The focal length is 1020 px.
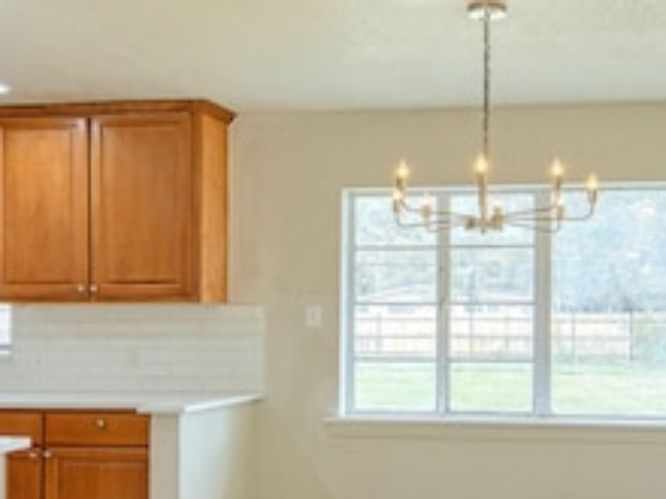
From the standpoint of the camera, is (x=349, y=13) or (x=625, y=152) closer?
(x=349, y=13)

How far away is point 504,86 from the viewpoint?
4.68 m

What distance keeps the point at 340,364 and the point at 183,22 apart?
80.8 inches

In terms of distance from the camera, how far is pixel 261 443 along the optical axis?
5.33 metres

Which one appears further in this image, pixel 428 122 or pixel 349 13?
pixel 428 122

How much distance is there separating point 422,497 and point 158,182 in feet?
6.63

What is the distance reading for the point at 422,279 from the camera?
524cm

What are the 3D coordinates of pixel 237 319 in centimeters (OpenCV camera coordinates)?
(-47, 37, 540)

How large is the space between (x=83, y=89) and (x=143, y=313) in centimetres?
120

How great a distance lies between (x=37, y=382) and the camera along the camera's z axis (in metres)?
5.62

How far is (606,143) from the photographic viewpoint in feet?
16.2

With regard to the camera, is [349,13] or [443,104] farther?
[443,104]

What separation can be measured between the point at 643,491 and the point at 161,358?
2.56 m

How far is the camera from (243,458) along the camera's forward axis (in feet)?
17.1

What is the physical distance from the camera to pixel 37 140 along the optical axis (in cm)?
536

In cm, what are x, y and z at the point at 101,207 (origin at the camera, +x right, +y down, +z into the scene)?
(-110, -19, 523)

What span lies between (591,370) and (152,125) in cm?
247

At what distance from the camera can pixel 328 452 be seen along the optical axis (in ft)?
17.1

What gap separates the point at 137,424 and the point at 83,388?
0.93 metres

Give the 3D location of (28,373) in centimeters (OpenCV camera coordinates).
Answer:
(-157, 67, 564)

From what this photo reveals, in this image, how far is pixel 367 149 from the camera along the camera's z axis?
17.4 feet
